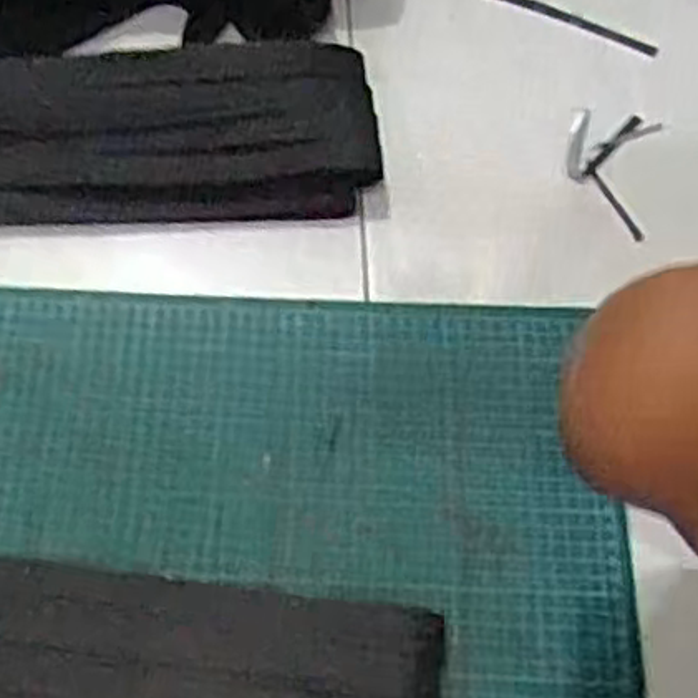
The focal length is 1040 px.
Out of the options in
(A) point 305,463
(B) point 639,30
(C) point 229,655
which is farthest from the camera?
(B) point 639,30

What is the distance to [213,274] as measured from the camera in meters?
0.72

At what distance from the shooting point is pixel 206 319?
69.8 centimetres

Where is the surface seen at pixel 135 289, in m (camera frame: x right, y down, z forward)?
(-0.149, -0.042, 0.711)

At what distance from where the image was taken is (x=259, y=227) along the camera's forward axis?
72.5 cm

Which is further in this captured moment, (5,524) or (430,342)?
(430,342)

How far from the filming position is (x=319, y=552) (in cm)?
64.9

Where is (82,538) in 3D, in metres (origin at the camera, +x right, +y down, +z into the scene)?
(-0.163, 0.115, 0.630)

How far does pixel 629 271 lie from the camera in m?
0.75

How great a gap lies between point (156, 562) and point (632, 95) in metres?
0.48

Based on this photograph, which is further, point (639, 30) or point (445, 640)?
point (639, 30)

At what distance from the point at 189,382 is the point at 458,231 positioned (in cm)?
22.0

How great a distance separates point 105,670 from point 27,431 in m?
0.16

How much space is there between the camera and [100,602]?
615 millimetres

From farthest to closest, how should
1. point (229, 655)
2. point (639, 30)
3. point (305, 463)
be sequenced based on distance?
point (639, 30), point (305, 463), point (229, 655)

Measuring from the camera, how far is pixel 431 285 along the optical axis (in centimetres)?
74.0

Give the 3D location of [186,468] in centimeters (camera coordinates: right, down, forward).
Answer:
(-10.4, 7.5, 66.1)

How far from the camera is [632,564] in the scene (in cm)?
65.5

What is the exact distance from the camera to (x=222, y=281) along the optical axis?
2.353ft

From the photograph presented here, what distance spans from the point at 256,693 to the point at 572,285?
34.6 centimetres

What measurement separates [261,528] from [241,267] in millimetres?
182

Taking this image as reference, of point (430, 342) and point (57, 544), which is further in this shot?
point (430, 342)

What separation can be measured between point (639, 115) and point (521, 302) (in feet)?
0.56
